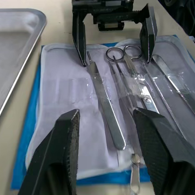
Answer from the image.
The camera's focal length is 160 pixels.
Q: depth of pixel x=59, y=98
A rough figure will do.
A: 6 in
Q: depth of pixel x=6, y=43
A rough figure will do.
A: 8 in
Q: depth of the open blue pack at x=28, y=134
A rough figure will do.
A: 5 in
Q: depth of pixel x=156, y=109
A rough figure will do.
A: 5 in
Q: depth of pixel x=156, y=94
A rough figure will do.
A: 6 in
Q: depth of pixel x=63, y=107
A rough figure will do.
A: 5 in
